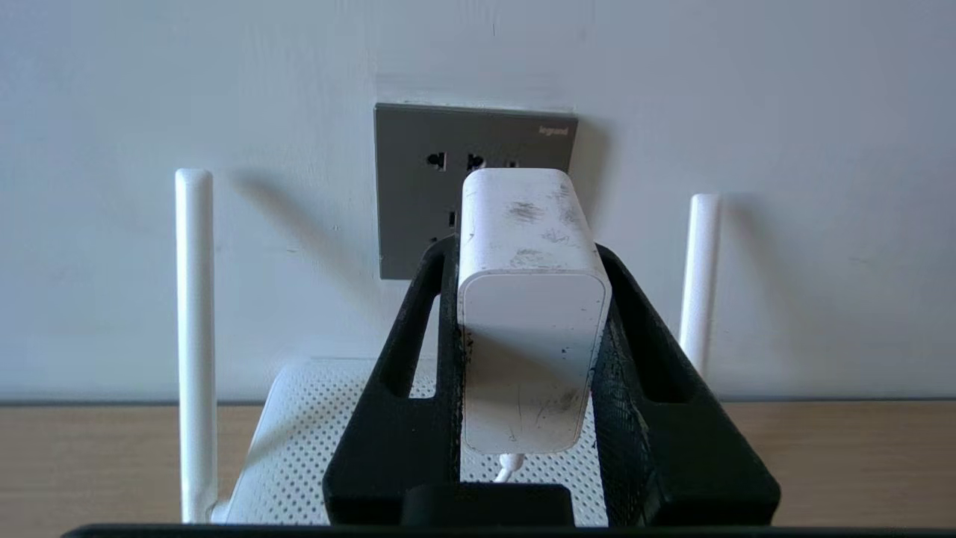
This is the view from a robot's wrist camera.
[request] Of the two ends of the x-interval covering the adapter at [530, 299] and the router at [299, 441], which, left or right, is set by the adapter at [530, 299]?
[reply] right
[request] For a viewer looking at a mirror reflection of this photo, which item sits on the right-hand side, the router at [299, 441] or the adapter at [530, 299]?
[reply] the router
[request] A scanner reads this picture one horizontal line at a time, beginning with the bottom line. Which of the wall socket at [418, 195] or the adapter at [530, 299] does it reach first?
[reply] the adapter
